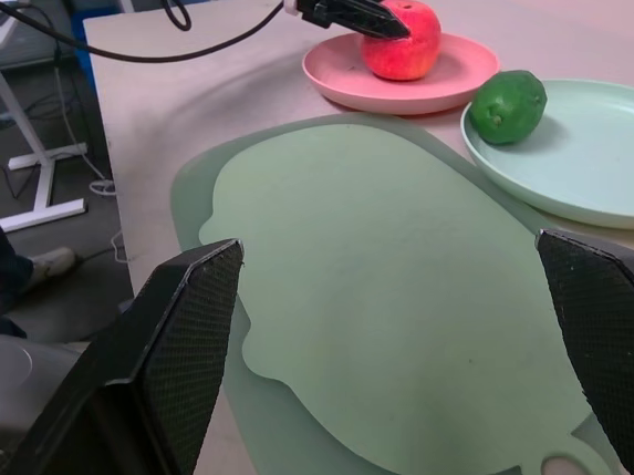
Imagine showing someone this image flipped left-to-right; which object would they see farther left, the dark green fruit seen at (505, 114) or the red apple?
the dark green fruit
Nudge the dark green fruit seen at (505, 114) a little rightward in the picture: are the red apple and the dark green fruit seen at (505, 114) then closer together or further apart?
further apart
